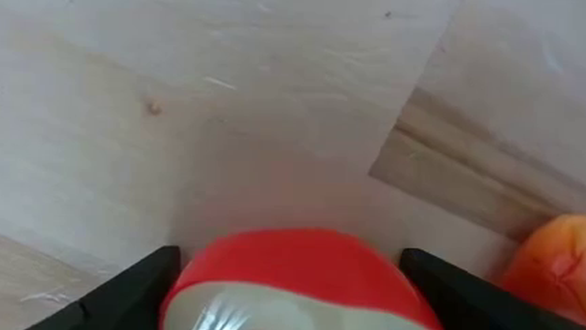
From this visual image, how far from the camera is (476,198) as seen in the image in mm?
111

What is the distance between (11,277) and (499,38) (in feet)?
0.42

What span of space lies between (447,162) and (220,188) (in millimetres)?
54

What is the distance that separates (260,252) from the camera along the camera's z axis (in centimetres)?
8.3

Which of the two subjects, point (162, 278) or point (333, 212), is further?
point (333, 212)

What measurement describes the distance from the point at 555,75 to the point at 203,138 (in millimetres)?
80

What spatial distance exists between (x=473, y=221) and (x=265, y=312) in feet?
0.20

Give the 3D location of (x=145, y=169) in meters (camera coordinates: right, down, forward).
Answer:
(-0.035, 0.001, 0.102)

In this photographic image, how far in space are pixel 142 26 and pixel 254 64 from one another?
2.5cm

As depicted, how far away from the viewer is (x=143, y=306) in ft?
0.25

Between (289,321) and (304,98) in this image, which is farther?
(304,98)

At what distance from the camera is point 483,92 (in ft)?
0.34

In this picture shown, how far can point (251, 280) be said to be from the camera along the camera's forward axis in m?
0.08

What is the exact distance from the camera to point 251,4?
0.10 metres

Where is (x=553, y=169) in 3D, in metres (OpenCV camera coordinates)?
(0.061, 0.001, 0.111)

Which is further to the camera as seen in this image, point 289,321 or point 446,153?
point 446,153

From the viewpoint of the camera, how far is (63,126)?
0.10 m

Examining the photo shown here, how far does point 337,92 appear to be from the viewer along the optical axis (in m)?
0.10

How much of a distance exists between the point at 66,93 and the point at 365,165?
2.76 inches

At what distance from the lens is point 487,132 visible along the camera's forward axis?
107mm

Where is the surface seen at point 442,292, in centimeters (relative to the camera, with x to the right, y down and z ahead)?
(2.9, 2.5, 8.8)
